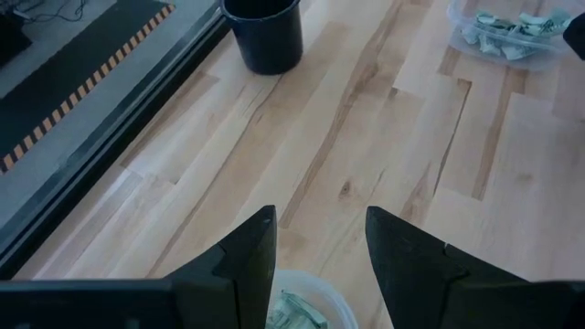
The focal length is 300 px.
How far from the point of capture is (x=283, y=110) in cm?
37.8

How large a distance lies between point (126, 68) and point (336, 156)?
6.393ft

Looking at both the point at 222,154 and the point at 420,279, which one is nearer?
the point at 420,279

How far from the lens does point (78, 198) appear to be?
34.6cm

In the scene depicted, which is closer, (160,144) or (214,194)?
(214,194)

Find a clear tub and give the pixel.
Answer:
[306, 306]

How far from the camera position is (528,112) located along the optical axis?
0.33 m

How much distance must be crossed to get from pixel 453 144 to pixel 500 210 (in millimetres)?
82

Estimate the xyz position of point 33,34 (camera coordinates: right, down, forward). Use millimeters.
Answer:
(-1880, -957, 2108)

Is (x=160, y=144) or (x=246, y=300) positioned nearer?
(x=246, y=300)

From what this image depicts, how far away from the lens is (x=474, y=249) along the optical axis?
27.1cm

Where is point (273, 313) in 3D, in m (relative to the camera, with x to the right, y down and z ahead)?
(-0.018, 0.121, 0.244)

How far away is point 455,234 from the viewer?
27.9 centimetres

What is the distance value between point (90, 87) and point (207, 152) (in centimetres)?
186.8

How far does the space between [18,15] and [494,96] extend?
3.01m

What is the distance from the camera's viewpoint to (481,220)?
0.927ft

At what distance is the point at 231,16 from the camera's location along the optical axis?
0.35 meters

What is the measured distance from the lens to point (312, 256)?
0.940ft
